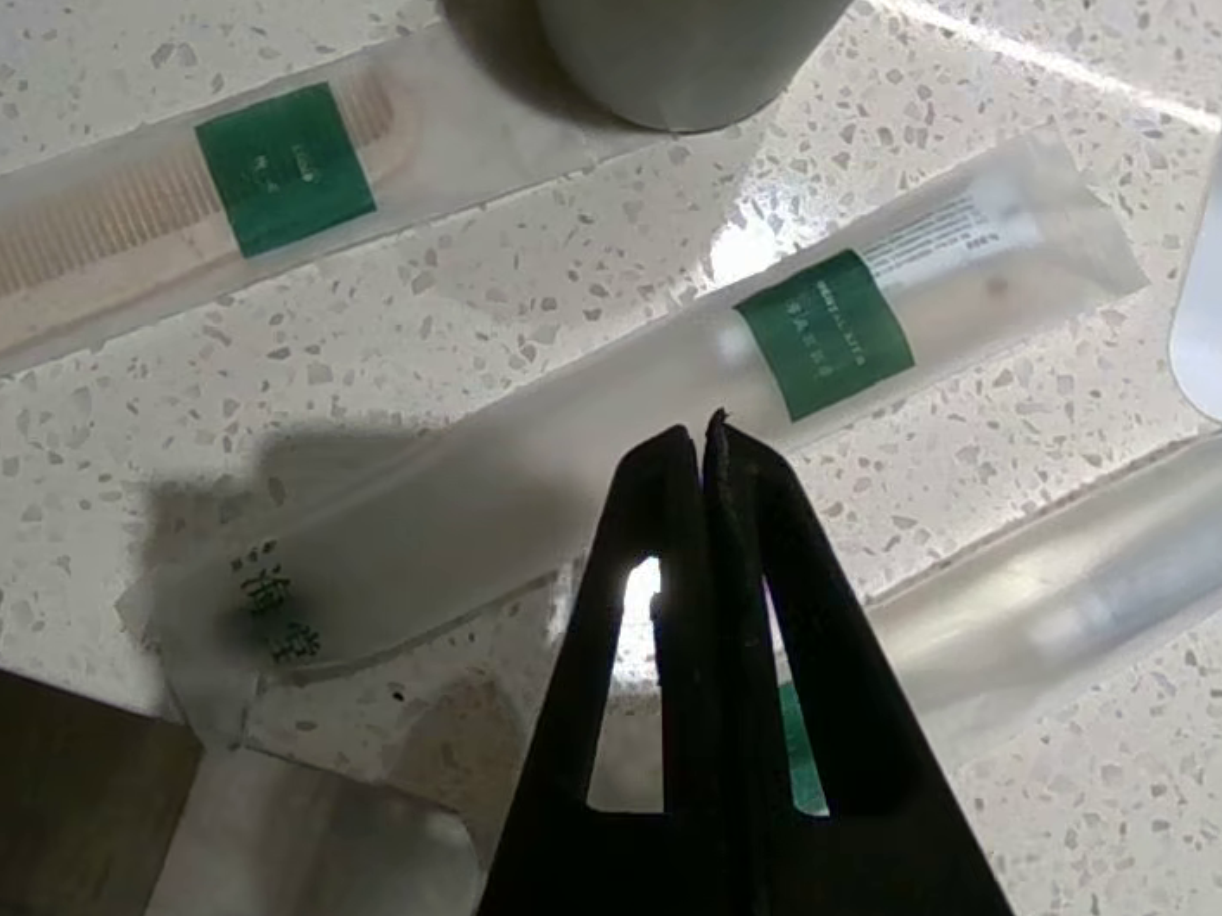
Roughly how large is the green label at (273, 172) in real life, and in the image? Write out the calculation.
Physical span ≈ 2.8 cm
Opposite edges: (219, 193), (352, 143)
Span in pixels = √((352 - 219)² + (193 - 143)²) = 142 px
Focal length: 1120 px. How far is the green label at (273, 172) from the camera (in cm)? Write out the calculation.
Distance from the camera = focal length × physical span / span in pixels = 1120 × 2.8 / 142 = 22.1 cm
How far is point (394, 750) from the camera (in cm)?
22.3
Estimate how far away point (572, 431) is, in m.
0.217
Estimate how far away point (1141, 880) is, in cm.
23.4
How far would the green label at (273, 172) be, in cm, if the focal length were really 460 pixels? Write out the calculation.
Distance from the camera = focal length × physical span / span in pixels = 460 × 2.8 / 142 = 9.1 cm
